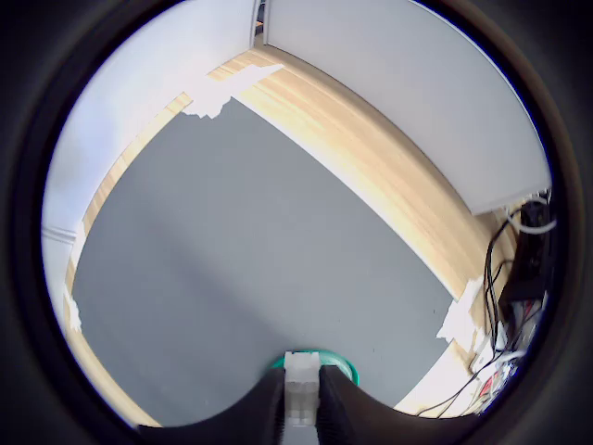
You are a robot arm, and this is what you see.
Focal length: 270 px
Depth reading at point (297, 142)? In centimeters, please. Approx. 22.5 cm
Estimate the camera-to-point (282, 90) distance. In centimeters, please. Approx. 23.4 cm
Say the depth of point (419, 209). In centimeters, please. Approx. 22.8 cm
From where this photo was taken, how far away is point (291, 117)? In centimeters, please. Approx. 22.9 cm
